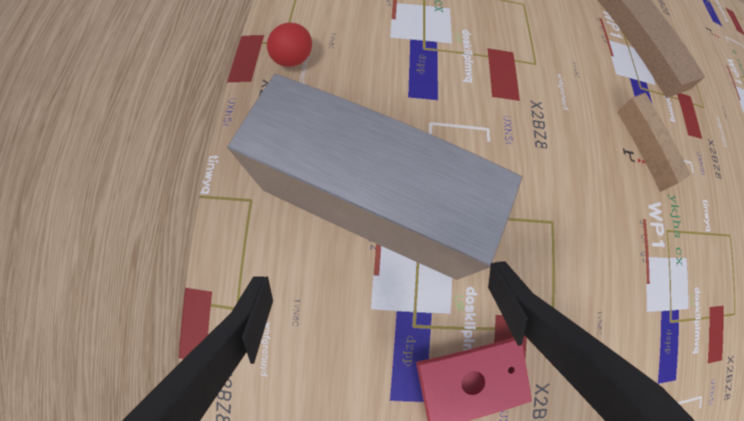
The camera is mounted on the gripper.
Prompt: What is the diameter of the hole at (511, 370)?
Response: 0.4 centimeters

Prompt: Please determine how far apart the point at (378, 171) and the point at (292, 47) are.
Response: 13.0 centimeters

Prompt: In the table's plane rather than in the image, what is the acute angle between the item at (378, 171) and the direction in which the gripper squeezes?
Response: 28°

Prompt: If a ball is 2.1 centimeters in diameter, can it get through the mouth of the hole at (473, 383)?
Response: No

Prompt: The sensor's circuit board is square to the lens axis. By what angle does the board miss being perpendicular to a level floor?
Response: 75°

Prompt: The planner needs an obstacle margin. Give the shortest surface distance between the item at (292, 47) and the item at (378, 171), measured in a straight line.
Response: 4.8 centimeters

